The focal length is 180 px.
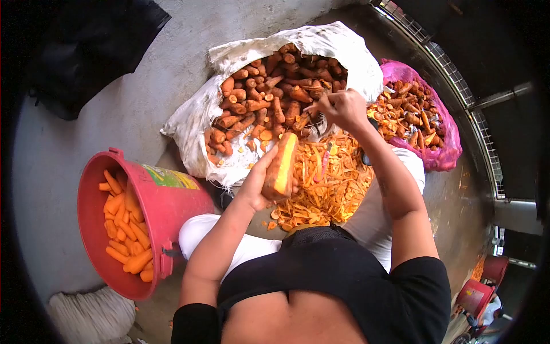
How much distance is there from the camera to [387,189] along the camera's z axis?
0.991 feet

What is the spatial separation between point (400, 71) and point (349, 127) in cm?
88.1

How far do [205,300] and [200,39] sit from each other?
0.805m

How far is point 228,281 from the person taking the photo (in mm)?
260

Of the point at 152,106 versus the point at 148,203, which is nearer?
the point at 148,203

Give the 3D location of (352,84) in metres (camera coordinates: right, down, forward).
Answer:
(0.289, -0.393, 0.602)

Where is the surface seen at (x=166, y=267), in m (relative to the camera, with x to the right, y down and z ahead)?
(-0.267, 0.204, 0.306)

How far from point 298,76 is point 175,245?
0.806 meters

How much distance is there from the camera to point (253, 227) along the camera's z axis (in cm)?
83.9

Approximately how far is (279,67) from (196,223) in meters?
0.757

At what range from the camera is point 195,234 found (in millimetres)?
343

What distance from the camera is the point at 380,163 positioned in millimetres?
301

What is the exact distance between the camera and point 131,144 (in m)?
0.518

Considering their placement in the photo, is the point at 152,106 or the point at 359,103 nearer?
the point at 359,103

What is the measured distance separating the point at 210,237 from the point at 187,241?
0.080m

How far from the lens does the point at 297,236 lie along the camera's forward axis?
1.269 feet

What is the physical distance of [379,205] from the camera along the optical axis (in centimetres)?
36.1

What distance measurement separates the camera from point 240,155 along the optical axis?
82.6 centimetres

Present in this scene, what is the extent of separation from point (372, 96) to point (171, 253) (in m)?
0.929

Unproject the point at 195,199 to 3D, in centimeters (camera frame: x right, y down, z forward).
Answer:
(-32.6, 7.4, 60.9)
